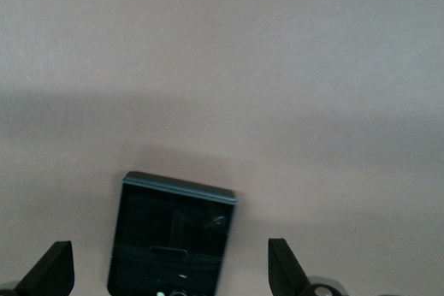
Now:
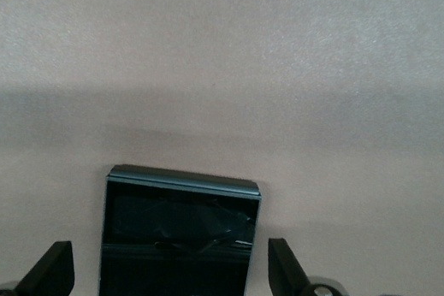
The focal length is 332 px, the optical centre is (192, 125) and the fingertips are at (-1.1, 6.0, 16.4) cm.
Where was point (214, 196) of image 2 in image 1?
[201, 200]
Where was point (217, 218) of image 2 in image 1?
[202, 216]
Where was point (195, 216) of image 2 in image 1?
[186, 214]
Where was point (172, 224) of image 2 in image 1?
[169, 219]
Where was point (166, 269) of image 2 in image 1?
[162, 253]
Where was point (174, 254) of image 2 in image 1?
[168, 242]
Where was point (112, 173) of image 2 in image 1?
[127, 177]
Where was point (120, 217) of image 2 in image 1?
[130, 211]
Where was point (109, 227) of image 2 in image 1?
[121, 219]
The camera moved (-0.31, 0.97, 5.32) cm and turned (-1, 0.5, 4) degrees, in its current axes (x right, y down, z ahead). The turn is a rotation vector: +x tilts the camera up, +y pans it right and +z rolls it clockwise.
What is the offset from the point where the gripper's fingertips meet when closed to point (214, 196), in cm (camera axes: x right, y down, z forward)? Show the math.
Match in image 1: (201, 200)
Lens distortion: small
Corrected for the turn = (201, 200) rotated by (1, -0.5, -4) degrees = (203, 193)
Shift in x = 203 - 214 = -11 px
Pixels from centre = 203 - 192 = 11 px
Depth = (focal length * move right - pixels from centre * move ahead) / shift = (332 * (-0.31) - 11 * 5.32) / (-11) = (-102.92 - 58.52) / (-11) = -161.44 / (-11) = 14.7 cm
Right of the camera = (x - centre x) * depth / focal length = (214 - 192) * 14.7 / 332 = 1.0 cm
Down from the camera = (y - centre y) * depth / focal length = (196 - 125) * 14.7 / 332 = 3.1 cm
Offset = (right, down, depth) - fingertips = (1.0, 3.1, 14.7) - (-1.1, 6.0, 16.4) = (2.1, -2.9, -1.7) cm
Between the fingers? no
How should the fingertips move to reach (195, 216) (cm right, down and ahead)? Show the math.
Match in image 1: (186, 214)
Lens distortion: small
Corrected for the turn = (186, 214) rotated by (1, -0.5, -4) degrees = (189, 208)
Shift in y = 208 - 216 = -8 px, too small to triangulate
Depth ≈ 15.5 cm
Right of the camera = (x - centre x) * depth / focal length = (195 - 192) * 15.5 / 332 = 0.1 cm
Down from the camera = (y - centre y) * depth / focal length = (216 - 125) * 15.5 / 332 = 4.2 cm
Offset = (right, down, depth) - fingertips = (0.1, 4.2, 15.5) - (-1.1, 6.0, 16.4) = (1.2, -1.8, -0.9) cm
Between the fingers? maybe
